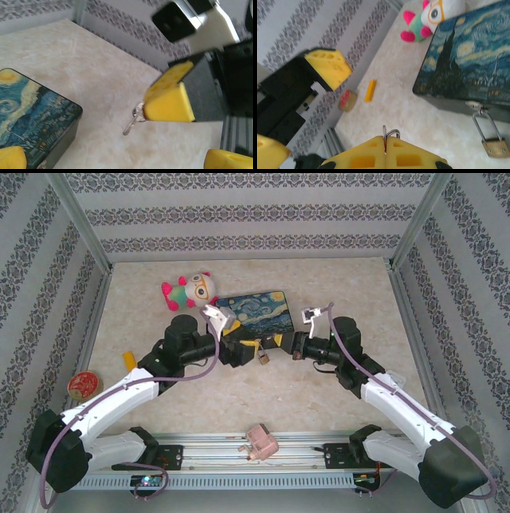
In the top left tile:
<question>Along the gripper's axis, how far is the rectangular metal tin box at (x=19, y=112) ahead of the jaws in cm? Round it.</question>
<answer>17</answer>
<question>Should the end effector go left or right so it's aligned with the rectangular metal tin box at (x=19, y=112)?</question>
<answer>left</answer>
